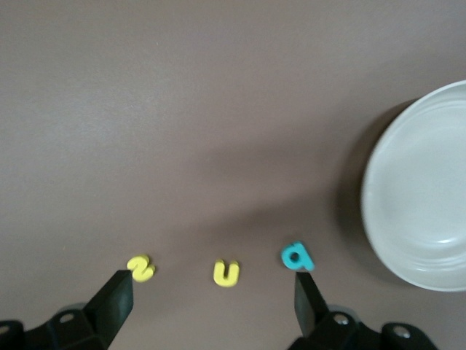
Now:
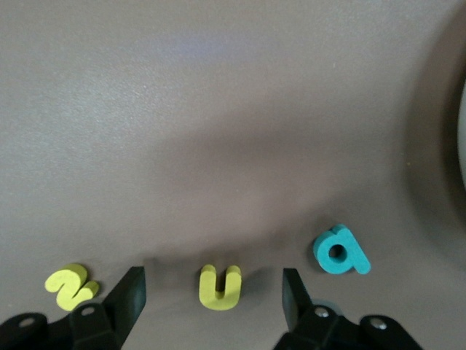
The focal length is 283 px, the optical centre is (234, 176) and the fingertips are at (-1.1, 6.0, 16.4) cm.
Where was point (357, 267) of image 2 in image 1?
[305, 266]
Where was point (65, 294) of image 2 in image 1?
[138, 271]
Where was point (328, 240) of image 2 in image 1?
[289, 249]
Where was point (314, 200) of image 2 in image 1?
[283, 226]
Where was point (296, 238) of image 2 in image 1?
[271, 246]
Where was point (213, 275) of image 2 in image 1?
[222, 265]
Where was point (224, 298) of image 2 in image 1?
[229, 279]
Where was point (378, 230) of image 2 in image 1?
[319, 245]
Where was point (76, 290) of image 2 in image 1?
[143, 269]
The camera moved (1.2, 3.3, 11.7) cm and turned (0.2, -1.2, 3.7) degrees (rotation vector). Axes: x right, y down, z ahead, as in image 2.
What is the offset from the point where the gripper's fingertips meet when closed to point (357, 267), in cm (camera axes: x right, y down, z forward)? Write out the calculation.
Same point in image 1: (305, 266)
Lens distortion: small
Without the rotation = (305, 266) rotated by (-0.2, 1.2, -3.7) degrees = (317, 263)
Parallax in x = 317 - 357 = -40 px
Pixels from centre = 317 - 234 = 83 px
Depth = (focal length * move right - pixels from centre * move ahead) / parallax = (283 * 1.2 - 83 * 11.7) / (-40) = (339.6 - 971.1) / (-40) = -631.5 / (-40) = 15.8 cm
Right of the camera = (x - centre x) * depth / focal length = (357 - 234) * 15.8 / 283 = 6.9 cm
Down from the camera = (y - centre y) * depth / focal length = (267 - 176) * 15.8 / 283 = 5.1 cm
From the fingertips = (right, down, depth) - fingertips = (6.9, 5.1, 15.8) - (-1.1, 6.0, 16.4) = (8.0, -0.9, -0.6) cm
Between the fingers? no
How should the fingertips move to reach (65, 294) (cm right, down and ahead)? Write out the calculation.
Same point in image 1: (138, 271)
Lens distortion: small
Without the rotation = (138, 271) rotated by (-0.2, 1.2, -3.7) degrees = (151, 277)
Parallax in x = 151 - 65 = 86 px
Pixels from centre = 151 - 234 = -83 px
Depth = (focal length * move right - pixels from centre * move ahead) / parallax = (283 * 1.2 - (-83) * 11.7) / 86 = (339.6 - (-971.1)) / 86 = 1310.7 / 86 = 15.2 cm
Right of the camera = (x - centre x) * depth / focal length = (65 - 234) * 15.2 / 283 = -9.1 cm
Down from the camera = (y - centre y) * depth / focal length = (294 - 176) * 15.2 / 283 = 6.3 cm
From the fingertips = (right, down, depth) - fingertips = (-9.1, 6.3, 15.2) - (-1.1, 6.0, 16.4) = (-8.0, 0.3, -1.2) cm
Between the fingers? no
